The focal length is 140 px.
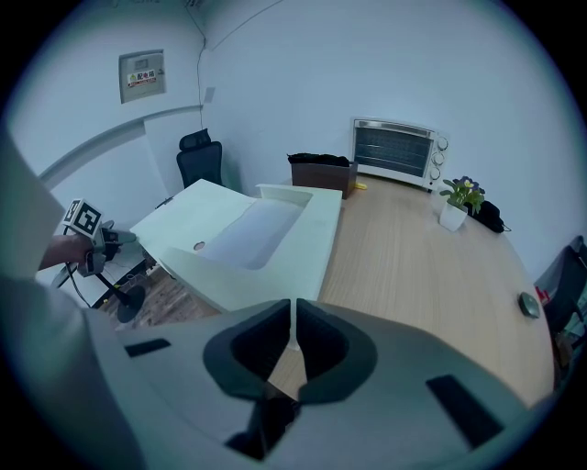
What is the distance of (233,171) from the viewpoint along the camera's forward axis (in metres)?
1.483

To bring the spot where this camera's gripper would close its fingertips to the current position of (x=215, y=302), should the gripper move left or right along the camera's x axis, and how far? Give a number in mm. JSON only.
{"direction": "left", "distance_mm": 71}

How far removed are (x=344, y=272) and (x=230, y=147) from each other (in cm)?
166.0

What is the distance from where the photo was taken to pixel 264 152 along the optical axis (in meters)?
1.126

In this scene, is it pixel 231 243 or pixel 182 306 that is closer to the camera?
pixel 231 243

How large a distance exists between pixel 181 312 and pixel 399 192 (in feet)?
5.043

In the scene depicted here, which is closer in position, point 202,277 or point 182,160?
point 202,277

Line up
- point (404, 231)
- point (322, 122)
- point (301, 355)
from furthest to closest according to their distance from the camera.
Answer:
point (322, 122) → point (404, 231) → point (301, 355)

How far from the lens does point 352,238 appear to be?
0.260 meters

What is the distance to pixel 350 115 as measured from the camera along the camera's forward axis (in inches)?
24.93

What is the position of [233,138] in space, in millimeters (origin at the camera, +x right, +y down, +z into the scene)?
(-617, -978, 1203)

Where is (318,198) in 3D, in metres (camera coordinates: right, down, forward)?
(0.053, -0.070, 0.279)

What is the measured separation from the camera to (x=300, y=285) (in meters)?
0.131

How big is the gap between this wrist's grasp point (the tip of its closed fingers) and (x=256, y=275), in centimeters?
4.4

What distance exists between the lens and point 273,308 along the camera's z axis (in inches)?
3.55

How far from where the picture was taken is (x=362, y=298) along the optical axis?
0.163 m

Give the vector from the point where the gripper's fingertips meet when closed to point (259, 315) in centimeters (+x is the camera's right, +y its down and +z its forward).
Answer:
(-1.5, 0.0, -2.7)

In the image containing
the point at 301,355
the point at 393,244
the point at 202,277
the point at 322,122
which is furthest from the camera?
the point at 322,122

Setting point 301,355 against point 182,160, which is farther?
point 182,160

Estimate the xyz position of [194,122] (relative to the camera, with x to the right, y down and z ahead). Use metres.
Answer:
(-1.075, -1.206, 1.079)

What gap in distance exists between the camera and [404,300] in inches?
5.90

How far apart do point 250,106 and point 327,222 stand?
4.371ft

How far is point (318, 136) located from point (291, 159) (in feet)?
1.941

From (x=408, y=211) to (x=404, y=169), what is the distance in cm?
28.1

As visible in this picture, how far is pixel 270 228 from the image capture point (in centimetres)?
29.7

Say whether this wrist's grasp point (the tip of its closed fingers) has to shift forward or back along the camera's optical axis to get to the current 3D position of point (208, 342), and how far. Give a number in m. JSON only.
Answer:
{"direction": "back", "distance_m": 0.062}

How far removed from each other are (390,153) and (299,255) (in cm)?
62.7
